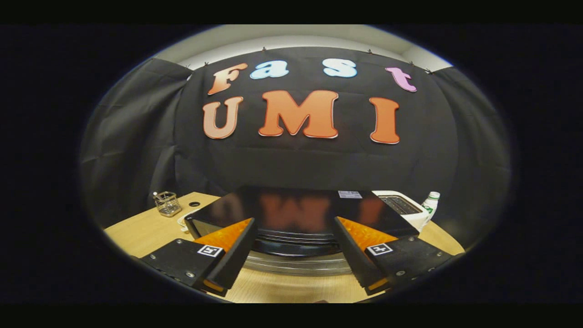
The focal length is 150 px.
Does the surface at [264, 133] sit beyond the 2000 mm mark from the camera?
Answer: No
What's the front-to-back distance from the silvery curved bar at [296, 265] to the surface at [274, 146], relative to the camera? A rough figure will do. Tell me briefly.
Answer: Depth difference is 520 mm.
Let me know whether the surface at [365, 104] is farther from the camera than 1500 mm.
Answer: No
Can you tell if the surface at [237, 93] is closer to the camera than the surface at [321, 68]?
Answer: No
Guess how far the surface at [305, 111] is from the lens. A rough figure will do. Tell me briefly.
Answer: Looks like 671 mm.
If you stretched a string from the silvery curved bar at [296, 265] straight to the surface at [237, 93], how long would it be? A rough figure will do. Tell me briefly.
Answer: It comes to 935 mm.
